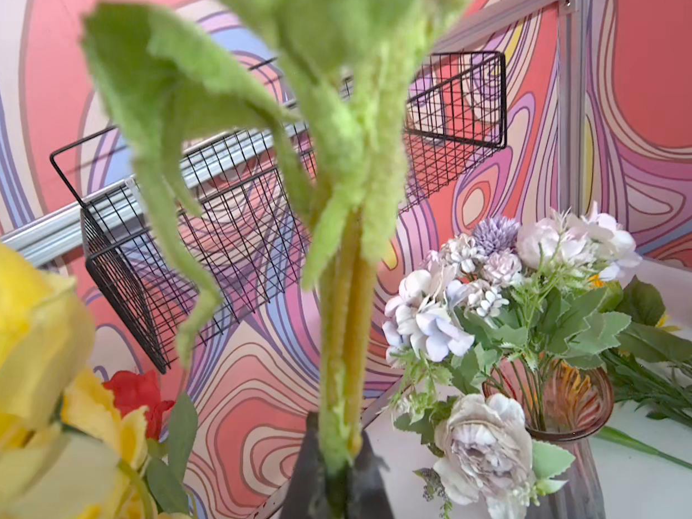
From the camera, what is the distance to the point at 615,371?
1.641 feet

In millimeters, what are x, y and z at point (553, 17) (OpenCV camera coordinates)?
(347, -383, 628)

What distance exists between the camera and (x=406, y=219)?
598mm

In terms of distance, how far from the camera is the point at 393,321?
0.988 feet

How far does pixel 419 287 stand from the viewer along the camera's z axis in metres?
0.303

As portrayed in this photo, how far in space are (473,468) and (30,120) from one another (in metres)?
0.428

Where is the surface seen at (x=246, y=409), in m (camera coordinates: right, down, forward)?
(-0.137, 0.192, 0.516)

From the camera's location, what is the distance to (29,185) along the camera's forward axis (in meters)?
0.321

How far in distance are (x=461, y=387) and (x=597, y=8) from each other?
0.671 meters

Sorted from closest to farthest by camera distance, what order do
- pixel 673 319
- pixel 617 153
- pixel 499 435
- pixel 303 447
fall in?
pixel 303 447
pixel 499 435
pixel 673 319
pixel 617 153

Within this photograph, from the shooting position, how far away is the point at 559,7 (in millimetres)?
626

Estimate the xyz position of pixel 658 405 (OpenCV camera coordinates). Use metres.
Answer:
(0.393, 0.170, 0.497)

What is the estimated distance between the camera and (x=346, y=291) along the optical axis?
0.074 m

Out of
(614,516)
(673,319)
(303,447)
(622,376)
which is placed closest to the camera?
(303,447)

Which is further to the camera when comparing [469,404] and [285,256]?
[285,256]

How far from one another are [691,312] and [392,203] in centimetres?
74.1

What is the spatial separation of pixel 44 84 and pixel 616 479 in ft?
2.316

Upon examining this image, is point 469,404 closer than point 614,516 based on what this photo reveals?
Yes

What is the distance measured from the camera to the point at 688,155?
62.7 cm

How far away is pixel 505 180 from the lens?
0.702 metres

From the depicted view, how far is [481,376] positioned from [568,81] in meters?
0.638

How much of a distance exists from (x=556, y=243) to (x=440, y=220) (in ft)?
1.120
